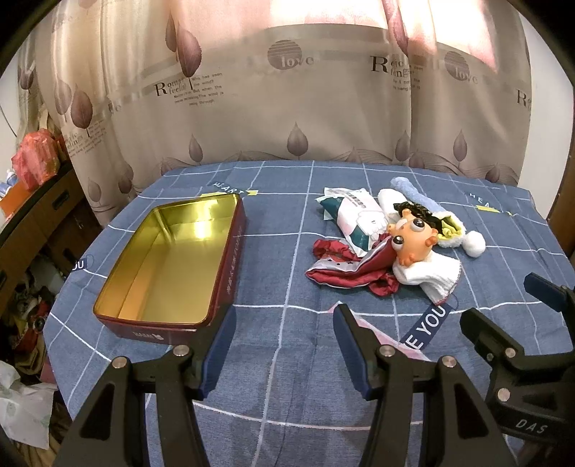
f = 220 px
Input: Which object, the white sock at pixel (x=428, y=277) or the beige curtain at pixel (x=288, y=90), has more distance to the camera?
Output: the beige curtain
Input: What's the depth of the point at (x=319, y=369) in this frame? Roughly is fine.
Output: 0.18 meters
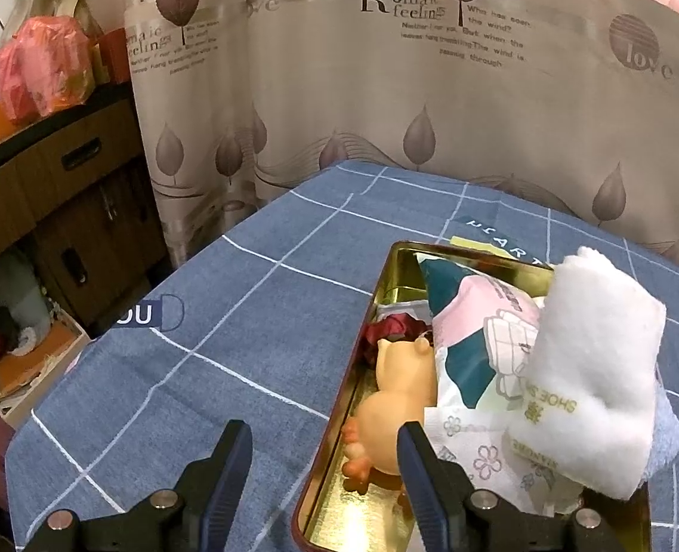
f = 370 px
Input: Which object, the blue cloth at pixel (x=234, y=336) or the point at (x=369, y=412), has more distance to the camera?
Output: the blue cloth at pixel (x=234, y=336)
Input: What's the depth of the point at (x=502, y=446) in this frame? Roughly is fine.
Output: 0.13 meters
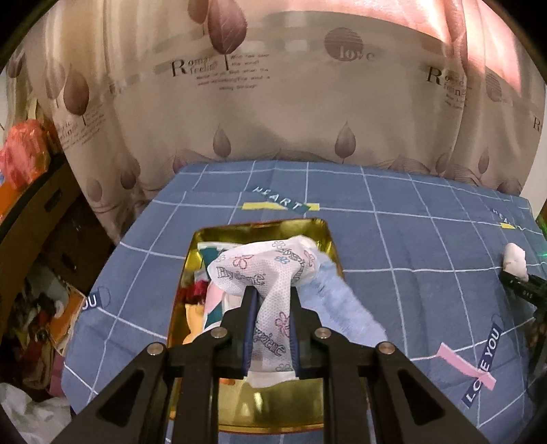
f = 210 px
Input: Which object, the leaf-print curtain at pixel (x=273, y=102) or the point at (x=96, y=172), has more distance to the camera?
Output: the point at (x=96, y=172)
Input: What's the depth of the light blue cloth at pixel (x=342, y=307) in this frame? Roughly is fine.
Output: 0.15 meters
